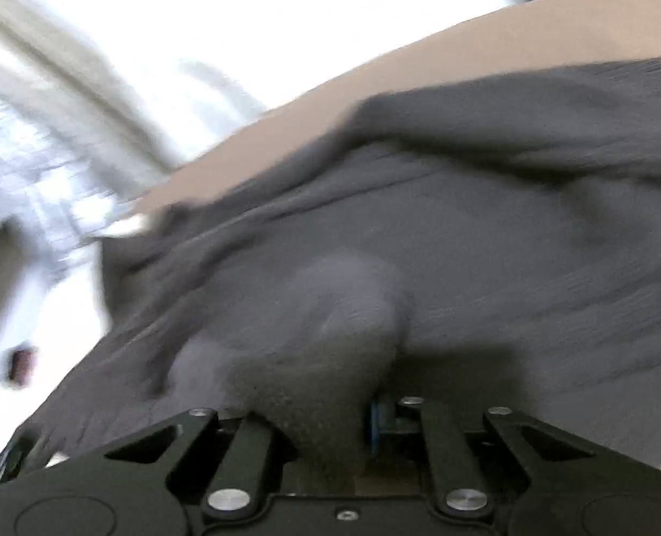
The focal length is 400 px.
Question: How far away does the point at (37, 256) sit from the point where this was shot?
A: 1072 mm
B: 490 mm
Answer: A

Question: Measure the point at (356, 85) to the point at (540, 331), straight line.
A: 771 mm
B: 1620 mm
C: 367 mm
Answer: C

Question: Depth reading at the point at (356, 85)?
A: 440 mm
B: 617 mm
Answer: A

Question: please estimate depth for the point at (540, 331)
A: 635 mm
B: 339 mm
C: 181 mm
Answer: C

